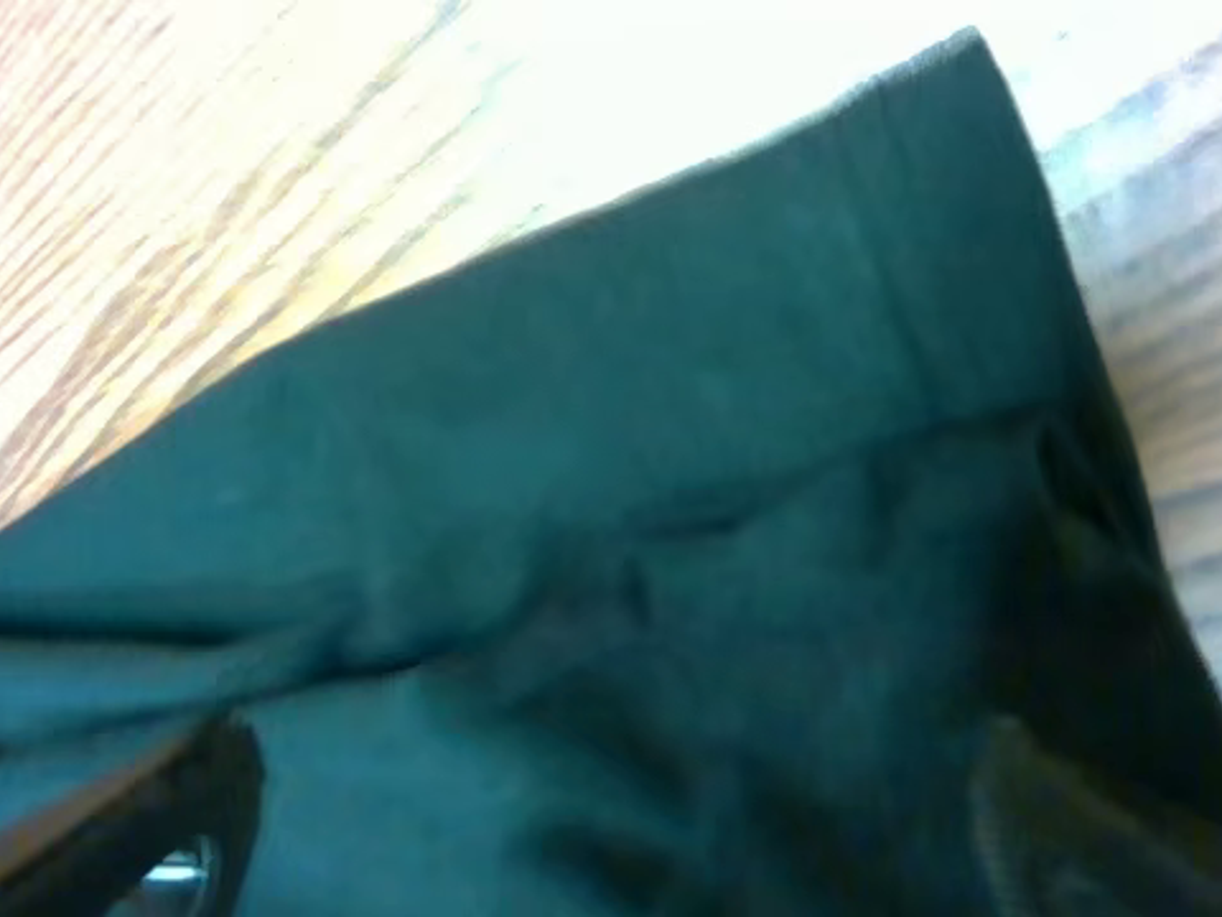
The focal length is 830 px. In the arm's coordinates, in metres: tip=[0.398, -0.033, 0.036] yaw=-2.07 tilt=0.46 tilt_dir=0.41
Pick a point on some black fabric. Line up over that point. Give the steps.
Black fabric: pixel (614, 548)
Going straight down, the gripper lands at: (710, 634)
Error right in the image ≈ -0.017 m
Error up in the image ≈ 0.012 m
Image right, in the arm's axes = (cos(yaw), sin(yaw)) = (cos(-2.07), sin(-2.07)) = (-0.479, -0.878)
Image up, in the arm's axes = (-sin(yaw), cos(yaw)) = (0.878, -0.479)
Move = error right × image right + error up × image up = -0.017 × (-0.479, -0.878) + 0.012 × (0.878, -0.479) = (0.019, 0.009) m
Goal = tip + move = (0.398, -0.033) + (0.019, 0.009) = (0.417, -0.024) m
Length of the move = √(0.019² + 0.009²) = 0.021 m
Lined up to begin with (within 0.02 m)? 0.021 ≥ 0.02, so no
